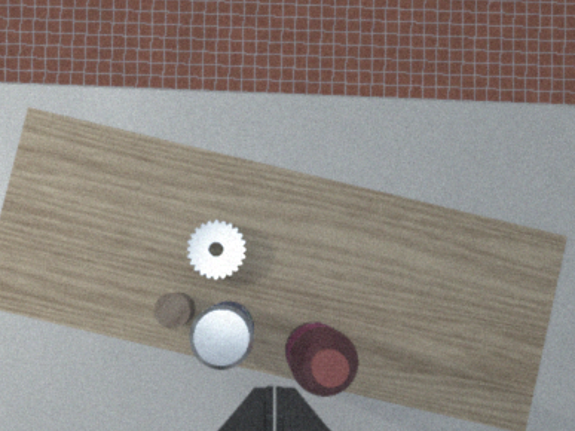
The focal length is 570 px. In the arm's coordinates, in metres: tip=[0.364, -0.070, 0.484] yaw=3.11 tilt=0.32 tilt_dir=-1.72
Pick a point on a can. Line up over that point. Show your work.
Can: at (222, 335)
Spot straight below the gripper: (260, 321)
Offset right in the image ~ -0.033 m
Offset up in the image ~ -0.002 m
Image right, in the arm's axes = (cos(yaw), sin(yaw)) = (cos(3.11), sin(3.11)) = (-1.000, 0.032)
Image up, in the arm's axes = (-sin(yaw), cos(yaw)) = (-0.032, -1.000)
Move = offset right * image right + offset up * image up = -0.033 * (-1.000, 0.032) + (-0.002) * (-0.032, -1.000) = (0.033, 0.001) m
New position = tip + move = (0.364, -0.070) + (0.033, 0.001) = (0.397, -0.069) m
Length of the move = sqrt(0.033**2 + 0.001**2) = 0.033 m
Lined up before the move (within 0.02 m)? 0.033 >= 0.02, so no
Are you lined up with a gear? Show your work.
Gear: at (205, 242)
Spot straight below the gripper: (260, 321)
Offset right in the image ~ -0.056 m
Offset up in the image ~ 0.081 m
Image right, in the arm's axes = (cos(yaw), sin(yaw)) = (cos(3.11), sin(3.11)) = (-1.000, 0.032)
Image up, in the arm's axes = (-sin(yaw), cos(yaw)) = (-0.032, -1.000)
Move = offset right * image right + offset up * image up = -0.056 * (-1.000, 0.032) + 0.081 * (-0.032, -1.000) = (0.053, -0.083) m
New position = tip + move = (0.364, -0.070) + (0.053, -0.083) = (0.417, -0.153) m
Length of the move = sqrt(0.053**2 + (-0.083)**2) = 0.098 m
Lined up (within 0.02 m)? 0.098 >= 0.02, so no
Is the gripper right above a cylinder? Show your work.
Cylinder: at (174, 309)
Spot straight below the gripper: (260, 321)
Offset right in the image ~ -0.083 m
Offset up in the image ~ 0.015 m
Image right, in the arm's axes = (cos(yaw), sin(yaw)) = (cos(3.11), sin(3.11)) = (-1.000, 0.032)
Image up, in the arm's axes = (-sin(yaw), cos(yaw)) = (-0.032, -1.000)
Move = offset right * image right + offset up * image up = -0.083 * (-1.000, 0.032) + 0.015 * (-0.032, -1.000) = (0.083, -0.018) m
New position = tip + move = (0.364, -0.070) + (0.083, -0.018) = (0.447, -0.088) m
Length of the move = sqrt(0.083**2 + (-0.018)**2) = 0.085 m
Lined up (within 0.02 m)? 0.085 >= 0.02, so no
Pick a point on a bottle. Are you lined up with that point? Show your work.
Bottle: at (321, 358)
Spot straight below the gripper: (260, 321)
Offset right in the image ~ 0.049 m
Offset up in the image ~ -0.021 m
Image right, in the arm's axes = (cos(yaw), sin(yaw)) = (cos(3.11), sin(3.11)) = (-1.000, 0.032)
Image up, in the arm's axes = (-sin(yaw), cos(yaw)) = (-0.032, -1.000)
Move = offset right * image right + offset up * image up = 0.049 * (-1.000, 0.032) + (-0.021) * (-0.032, -1.000) = (-0.048, 0.023) m
New position = tip + move = (0.364, -0.070) + (-0.048, 0.023) = (0.316, -0.047) m
Length of the move = sqrt((-0.048)**2 + 0.023**2) = 0.053 m
Lined up (within 0.02 m)? 0.053 >= 0.02, so no
